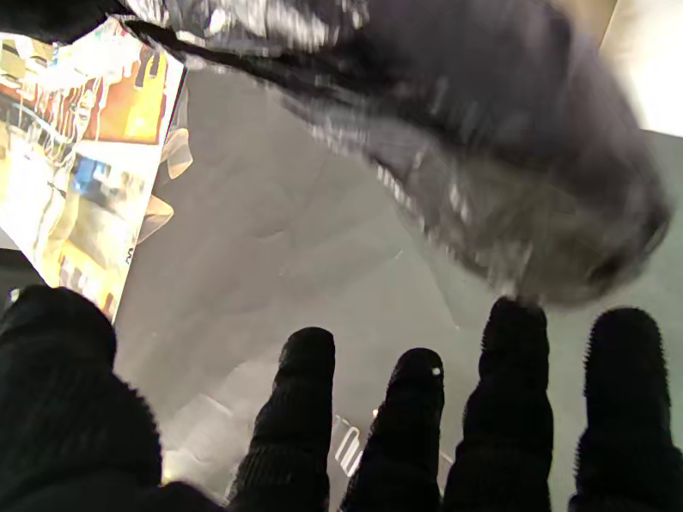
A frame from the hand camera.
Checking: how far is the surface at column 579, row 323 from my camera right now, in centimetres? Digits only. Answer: 49.3
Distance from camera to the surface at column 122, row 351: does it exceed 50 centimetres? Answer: yes
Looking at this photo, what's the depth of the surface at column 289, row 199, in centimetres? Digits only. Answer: 81.3
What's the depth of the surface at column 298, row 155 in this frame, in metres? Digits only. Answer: 0.817
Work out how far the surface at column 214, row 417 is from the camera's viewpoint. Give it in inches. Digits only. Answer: 33.5
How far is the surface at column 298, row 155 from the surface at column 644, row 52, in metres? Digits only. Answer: 0.520
